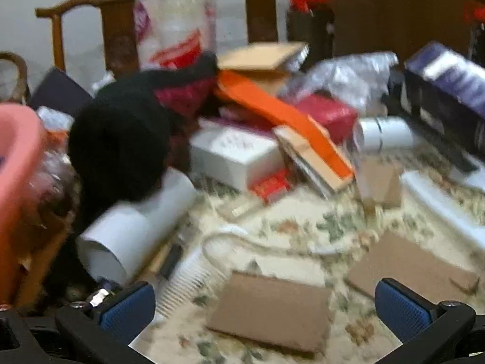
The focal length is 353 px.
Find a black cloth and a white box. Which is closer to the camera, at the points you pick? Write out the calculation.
Black cloth: at (122, 147), depth: about 21.4 cm
White box: at (234, 157), depth: about 29.8 cm
Depths: 21.4 < 29.8
Closer: black cloth
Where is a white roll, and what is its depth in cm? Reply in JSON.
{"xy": [140, 223], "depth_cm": 21.8}
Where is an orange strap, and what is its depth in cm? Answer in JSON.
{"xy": [285, 115], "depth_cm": 32.3}
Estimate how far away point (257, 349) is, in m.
0.181
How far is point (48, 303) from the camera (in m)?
0.169
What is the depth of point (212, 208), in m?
0.291
